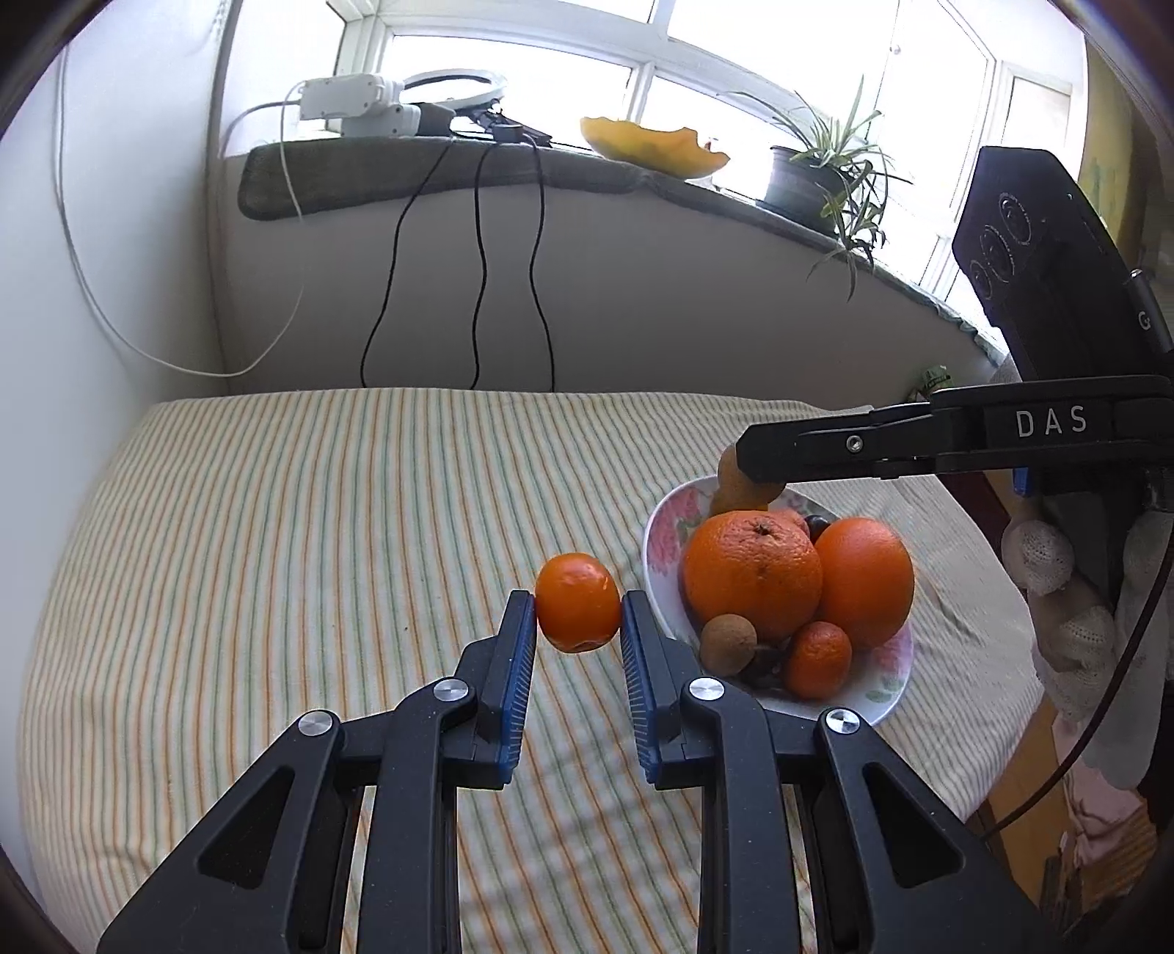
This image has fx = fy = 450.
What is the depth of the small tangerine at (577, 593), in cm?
12.2
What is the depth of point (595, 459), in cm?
31.4
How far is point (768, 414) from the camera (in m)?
0.42
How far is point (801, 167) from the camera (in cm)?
44.7
